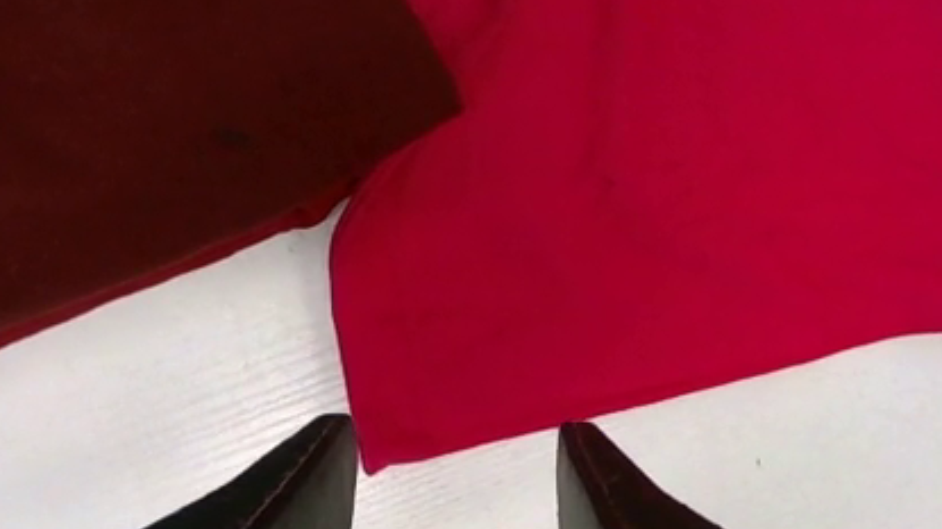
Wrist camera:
Query: Which border of the frame, left or right, lies furthest from the red cloth @ 838,62?
Result: left
Query: If you kept only the pixel columns with index below width / 2, would the part of the maroon cloth @ 96,39 still be visible?
Result: yes
